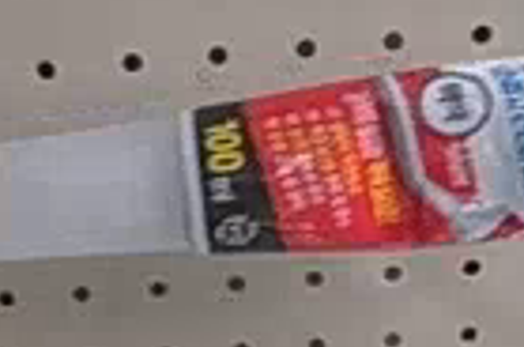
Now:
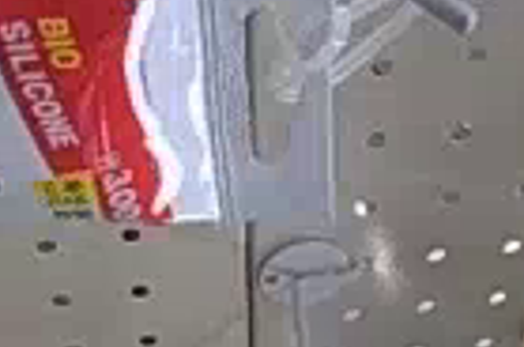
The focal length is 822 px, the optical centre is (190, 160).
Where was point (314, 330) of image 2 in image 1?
out of view
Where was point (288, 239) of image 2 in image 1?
out of view
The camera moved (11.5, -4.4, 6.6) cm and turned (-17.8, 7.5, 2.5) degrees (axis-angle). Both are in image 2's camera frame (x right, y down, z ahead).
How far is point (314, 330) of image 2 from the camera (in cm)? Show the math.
Same point in image 1: out of view, so can't triangulate
Depth: about 32.5 cm
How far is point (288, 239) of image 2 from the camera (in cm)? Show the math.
Same point in image 1: out of view, so can't triangulate
Depth: about 29.0 cm
